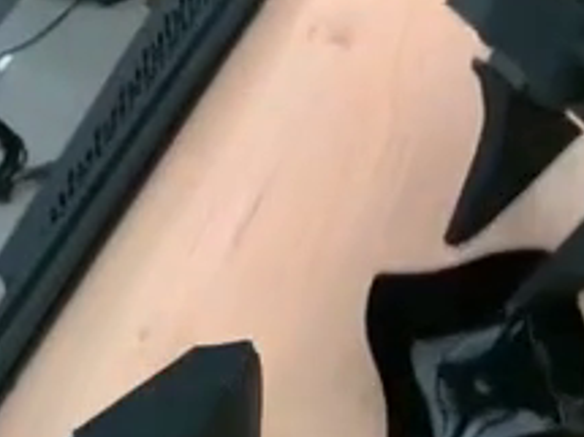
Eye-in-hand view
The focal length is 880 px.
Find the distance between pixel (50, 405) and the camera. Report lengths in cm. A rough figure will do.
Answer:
about 41 cm
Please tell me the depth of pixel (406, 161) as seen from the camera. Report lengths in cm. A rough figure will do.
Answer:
about 44 cm
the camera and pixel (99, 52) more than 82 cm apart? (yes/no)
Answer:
yes
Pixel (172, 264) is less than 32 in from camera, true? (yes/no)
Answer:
yes
